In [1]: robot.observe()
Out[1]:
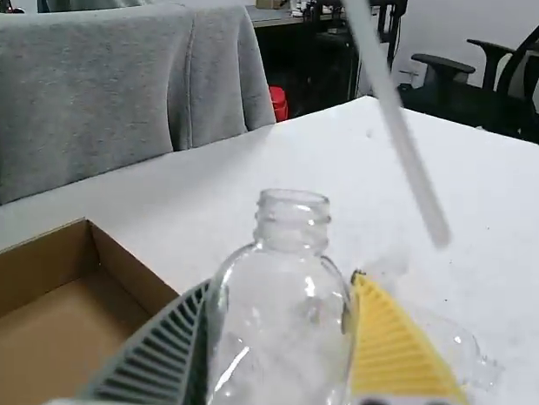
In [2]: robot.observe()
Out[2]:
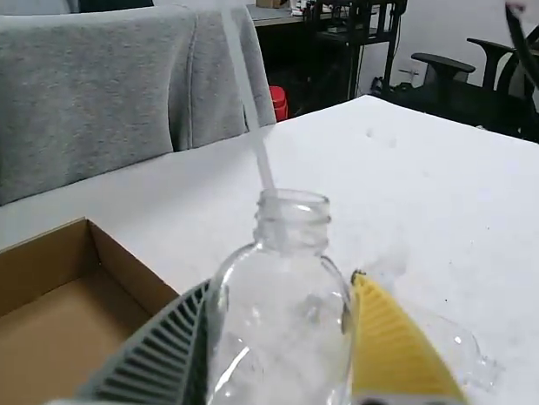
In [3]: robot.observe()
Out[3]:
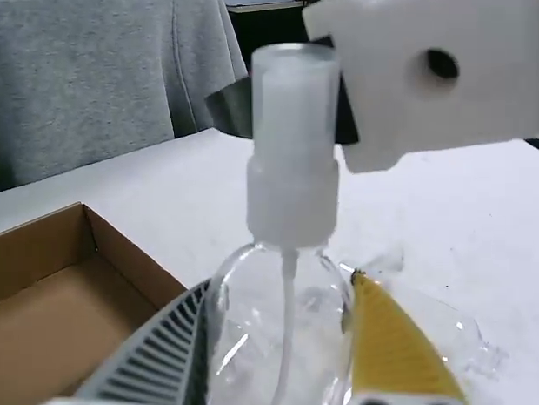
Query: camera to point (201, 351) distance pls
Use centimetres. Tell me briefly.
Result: 9.8 centimetres, roughly.
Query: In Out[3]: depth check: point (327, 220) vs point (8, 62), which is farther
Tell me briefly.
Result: point (8, 62)
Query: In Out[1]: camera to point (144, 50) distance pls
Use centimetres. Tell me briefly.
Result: Looks like 48.3 centimetres.
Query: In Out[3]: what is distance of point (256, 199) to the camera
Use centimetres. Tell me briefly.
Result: Close to 10.1 centimetres.
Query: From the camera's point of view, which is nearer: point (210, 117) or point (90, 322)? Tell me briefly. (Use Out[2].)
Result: Closer: point (90, 322)
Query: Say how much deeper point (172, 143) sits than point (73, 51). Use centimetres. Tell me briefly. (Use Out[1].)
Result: 14.1 centimetres.
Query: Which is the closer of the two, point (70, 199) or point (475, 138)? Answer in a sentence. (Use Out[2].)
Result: Point (70, 199) is closer to the camera.
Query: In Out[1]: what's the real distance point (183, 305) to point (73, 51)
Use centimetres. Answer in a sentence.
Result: It comes to 42.5 centimetres.
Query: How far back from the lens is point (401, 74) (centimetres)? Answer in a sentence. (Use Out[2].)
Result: It's roughly 258.6 centimetres from the lens.
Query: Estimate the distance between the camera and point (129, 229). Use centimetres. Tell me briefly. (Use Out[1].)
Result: Roughly 42.1 centimetres.
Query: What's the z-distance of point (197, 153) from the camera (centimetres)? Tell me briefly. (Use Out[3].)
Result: Approximately 53.1 centimetres.
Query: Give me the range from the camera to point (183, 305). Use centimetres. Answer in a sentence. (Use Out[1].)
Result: Its depth is about 10.3 centimetres.
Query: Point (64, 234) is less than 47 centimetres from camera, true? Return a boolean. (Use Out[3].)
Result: true
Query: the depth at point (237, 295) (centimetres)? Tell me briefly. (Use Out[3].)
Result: Around 10.6 centimetres.
